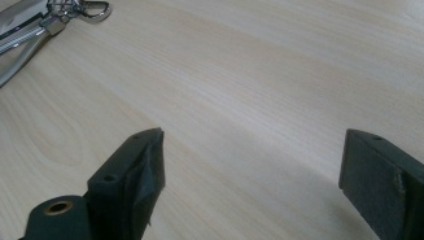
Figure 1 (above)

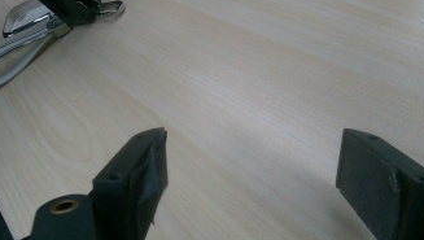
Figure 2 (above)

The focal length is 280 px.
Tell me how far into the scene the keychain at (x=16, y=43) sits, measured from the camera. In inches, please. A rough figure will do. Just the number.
10
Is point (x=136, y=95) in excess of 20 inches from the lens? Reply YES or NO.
NO
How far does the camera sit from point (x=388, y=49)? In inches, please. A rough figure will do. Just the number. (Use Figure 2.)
6
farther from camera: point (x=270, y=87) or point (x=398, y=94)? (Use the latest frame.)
point (x=270, y=87)
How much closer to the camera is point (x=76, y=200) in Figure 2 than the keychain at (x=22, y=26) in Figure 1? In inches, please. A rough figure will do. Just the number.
8
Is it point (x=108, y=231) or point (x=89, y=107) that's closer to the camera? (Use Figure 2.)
point (x=108, y=231)
